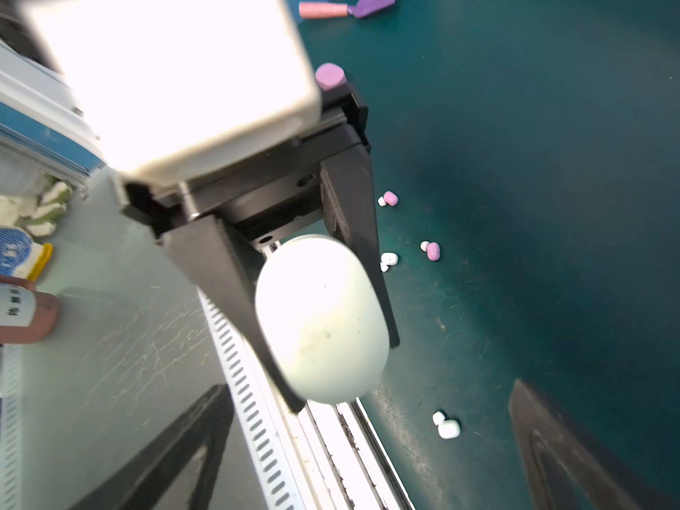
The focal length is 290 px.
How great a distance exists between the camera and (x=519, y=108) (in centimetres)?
37.2

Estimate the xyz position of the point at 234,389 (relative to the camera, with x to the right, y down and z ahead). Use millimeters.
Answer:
(-133, 162, 397)

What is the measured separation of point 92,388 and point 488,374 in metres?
0.559

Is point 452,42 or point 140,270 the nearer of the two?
point 452,42

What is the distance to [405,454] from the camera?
31.0cm

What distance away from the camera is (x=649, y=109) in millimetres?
313

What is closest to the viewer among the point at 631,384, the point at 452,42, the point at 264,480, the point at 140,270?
the point at 631,384

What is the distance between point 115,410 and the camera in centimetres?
45.1

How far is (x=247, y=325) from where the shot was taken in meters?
0.108

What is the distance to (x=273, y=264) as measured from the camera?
101mm

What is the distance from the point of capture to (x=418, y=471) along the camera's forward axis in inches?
11.91

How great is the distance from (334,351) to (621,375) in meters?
0.327

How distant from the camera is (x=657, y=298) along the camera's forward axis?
26.7cm

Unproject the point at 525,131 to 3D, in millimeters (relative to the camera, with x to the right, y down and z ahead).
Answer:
(254, -157, 360)

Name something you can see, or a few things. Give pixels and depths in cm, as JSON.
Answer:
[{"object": "counter", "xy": [614, 177], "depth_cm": 30.8}]

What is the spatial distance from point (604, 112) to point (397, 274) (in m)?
0.332

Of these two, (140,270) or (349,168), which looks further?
(140,270)

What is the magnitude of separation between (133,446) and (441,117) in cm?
60.7
